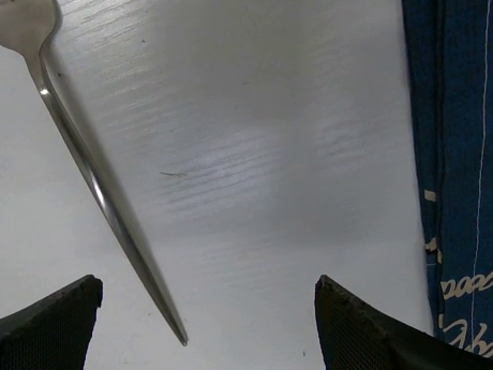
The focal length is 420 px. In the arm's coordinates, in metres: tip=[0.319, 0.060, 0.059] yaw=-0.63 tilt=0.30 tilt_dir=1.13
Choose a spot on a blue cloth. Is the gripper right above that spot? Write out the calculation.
Blue cloth: at (489, 124)
Spot straight below the gripper: (215, 210)
Offset right in the image ≈ 0.104 m
Offset up in the image ≈ 0.045 m
Image right, in the arm's axes = (cos(yaw), sin(yaw)) = (cos(-0.63), sin(-0.63)) = (0.808, -0.589)
Image up, in the arm's axes = (-sin(yaw), cos(yaw)) = (0.589, 0.808)
Move = offset right · image right + offset up · image up = 0.104 · (0.808, -0.589) + 0.045 · (0.589, 0.808) = (0.111, -0.025) m
Target = tip + move = (0.319, 0.060) + (0.111, -0.025) = (0.430, 0.035) m
Length of the move = √(0.111² + (-0.025)²) = 0.114 m
Lined up (within 0.02 m)? 0.114 ≥ 0.02, so no
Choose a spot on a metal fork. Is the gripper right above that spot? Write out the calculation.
Metal fork: at (17, 5)
Spot straight below the gripper: (215, 210)
Offset right in the image ≈ -0.067 m
Offset up in the image ≈ 0.084 m
Image right, in the arm's axes = (cos(yaw), sin(yaw)) = (cos(-0.63), sin(-0.63)) = (0.808, -0.589)
Image up, in the arm's axes = (-sin(yaw), cos(yaw)) = (0.589, 0.808)
Move = offset right · image right + offset up · image up = -0.067 · (0.808, -0.589) + 0.084 · (0.589, 0.808) = (-0.005, 0.107) m
Target = tip + move = (0.319, 0.060) + (-0.005, 0.107) = (0.314, 0.167) m
Length of the move = √((-0.005)² + 0.107²) = 0.107 m
Lined up (within 0.02 m)? 0.107 ≥ 0.02, so no
